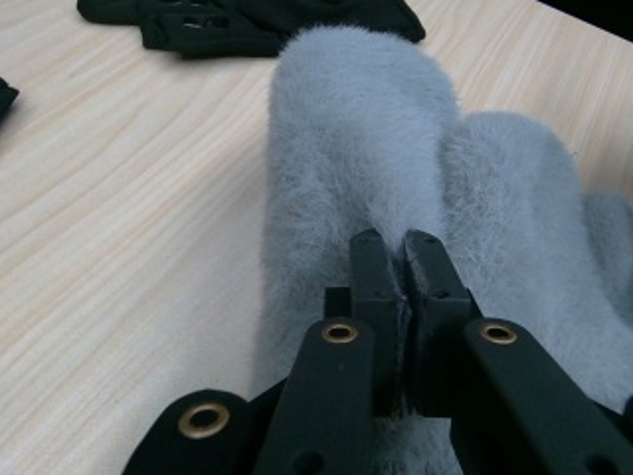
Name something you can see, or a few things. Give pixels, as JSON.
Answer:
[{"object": "grey fleece", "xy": [370, 169]}]

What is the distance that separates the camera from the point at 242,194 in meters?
0.231

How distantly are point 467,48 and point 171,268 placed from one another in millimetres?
268

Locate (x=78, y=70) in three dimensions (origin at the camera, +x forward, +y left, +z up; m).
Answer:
(0.269, 0.142, 0.100)

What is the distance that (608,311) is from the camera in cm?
18.4

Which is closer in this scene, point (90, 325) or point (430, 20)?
point (90, 325)

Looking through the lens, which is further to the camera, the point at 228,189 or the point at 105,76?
the point at 105,76

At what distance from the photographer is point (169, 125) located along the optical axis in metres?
0.252

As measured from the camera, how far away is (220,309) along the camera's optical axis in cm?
19.7

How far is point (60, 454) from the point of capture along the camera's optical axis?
0.164m

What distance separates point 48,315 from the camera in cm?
19.0

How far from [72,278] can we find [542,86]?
1.058 feet

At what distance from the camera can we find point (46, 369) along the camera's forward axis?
0.588 feet

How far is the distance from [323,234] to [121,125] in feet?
0.577

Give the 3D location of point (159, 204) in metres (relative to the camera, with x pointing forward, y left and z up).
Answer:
(0.224, 0.079, 0.016)

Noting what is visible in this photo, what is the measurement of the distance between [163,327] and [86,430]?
46 millimetres

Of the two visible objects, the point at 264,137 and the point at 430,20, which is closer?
the point at 264,137

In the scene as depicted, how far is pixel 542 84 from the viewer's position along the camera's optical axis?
0.305 m
